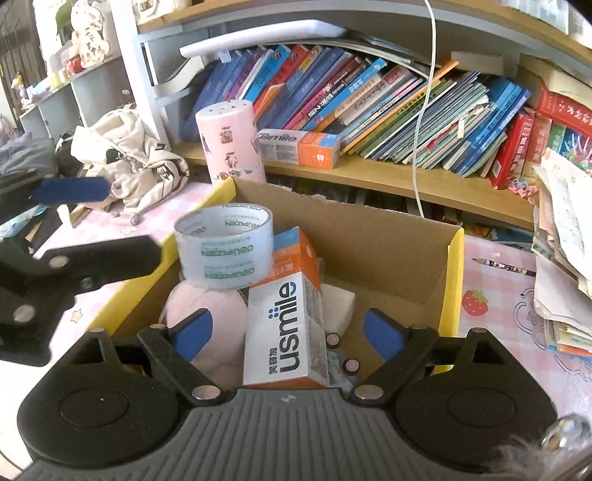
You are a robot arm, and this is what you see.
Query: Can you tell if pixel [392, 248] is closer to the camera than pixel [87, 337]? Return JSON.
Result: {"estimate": false}
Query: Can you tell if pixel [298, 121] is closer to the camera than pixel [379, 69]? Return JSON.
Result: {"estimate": false}
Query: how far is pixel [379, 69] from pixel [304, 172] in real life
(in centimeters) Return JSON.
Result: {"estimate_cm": 20.8}
